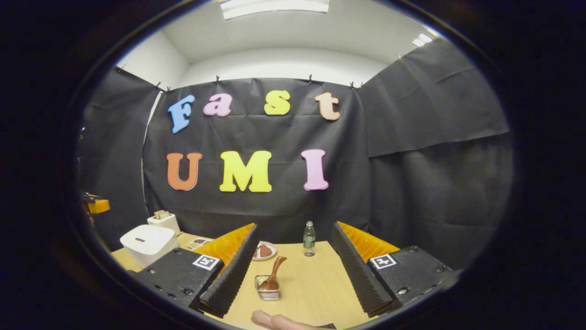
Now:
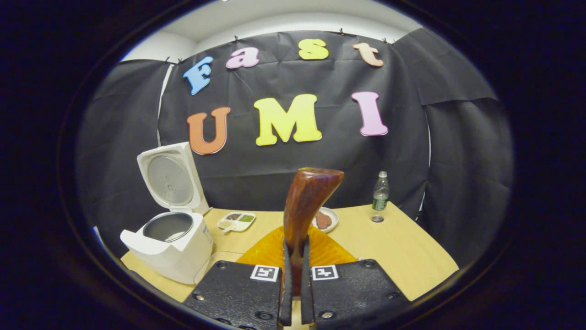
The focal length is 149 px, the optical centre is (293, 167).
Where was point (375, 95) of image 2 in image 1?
[322, 152]
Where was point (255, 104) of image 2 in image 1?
[222, 155]
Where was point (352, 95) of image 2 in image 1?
[302, 153]
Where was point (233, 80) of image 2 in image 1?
[207, 128]
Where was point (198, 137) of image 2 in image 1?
[174, 174]
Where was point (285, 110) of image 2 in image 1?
[245, 164]
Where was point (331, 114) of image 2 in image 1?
[281, 170]
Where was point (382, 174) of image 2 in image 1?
[308, 223]
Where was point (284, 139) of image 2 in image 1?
[242, 189]
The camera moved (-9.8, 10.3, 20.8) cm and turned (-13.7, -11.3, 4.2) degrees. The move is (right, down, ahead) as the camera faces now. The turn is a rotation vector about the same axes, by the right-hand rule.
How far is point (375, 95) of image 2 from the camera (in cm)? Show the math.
In image 1: (322, 152)
Lens distortion: too large to triangulate
Depth ≈ 63.1 cm
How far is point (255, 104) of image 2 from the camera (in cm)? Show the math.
In image 1: (222, 155)
Lens distortion: too large to triangulate
Depth ≈ 71.9 cm
